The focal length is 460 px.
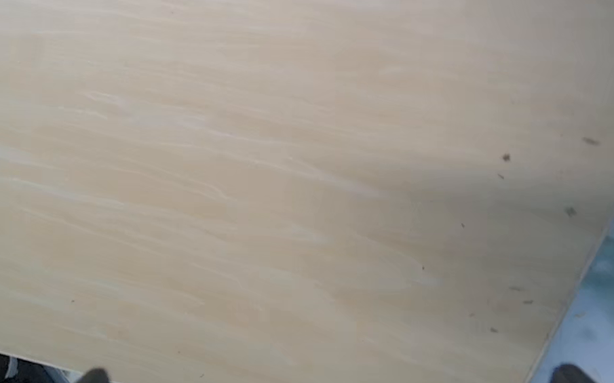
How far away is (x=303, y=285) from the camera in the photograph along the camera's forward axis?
0.744 feet

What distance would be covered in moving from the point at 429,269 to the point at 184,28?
141 mm

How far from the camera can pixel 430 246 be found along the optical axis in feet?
0.66

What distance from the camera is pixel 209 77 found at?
0.586 feet

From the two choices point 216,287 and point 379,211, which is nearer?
point 379,211

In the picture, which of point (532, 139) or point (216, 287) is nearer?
point (532, 139)

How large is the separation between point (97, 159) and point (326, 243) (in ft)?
0.37

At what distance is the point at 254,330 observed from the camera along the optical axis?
25.0cm

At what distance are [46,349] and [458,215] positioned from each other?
26.2 cm

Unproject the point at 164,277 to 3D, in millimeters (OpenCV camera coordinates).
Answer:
(-73, 40, 244)

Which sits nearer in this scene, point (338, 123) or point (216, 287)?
point (338, 123)

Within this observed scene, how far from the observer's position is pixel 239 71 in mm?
175

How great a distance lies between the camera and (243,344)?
25.8 centimetres

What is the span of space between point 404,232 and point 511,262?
0.05 m

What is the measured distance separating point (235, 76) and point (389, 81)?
6.0 cm

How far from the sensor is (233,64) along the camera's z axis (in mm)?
174

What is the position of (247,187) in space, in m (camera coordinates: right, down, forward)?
(-0.026, -0.003, 0.203)

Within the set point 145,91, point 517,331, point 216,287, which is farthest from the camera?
point 216,287

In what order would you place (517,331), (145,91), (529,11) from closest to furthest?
(529,11), (145,91), (517,331)

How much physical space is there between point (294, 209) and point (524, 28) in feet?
0.37

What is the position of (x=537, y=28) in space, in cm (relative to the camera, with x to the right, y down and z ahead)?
(7.7, -5.1, 14.5)

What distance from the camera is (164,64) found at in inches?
7.08

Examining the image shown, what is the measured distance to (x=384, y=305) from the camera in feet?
0.73
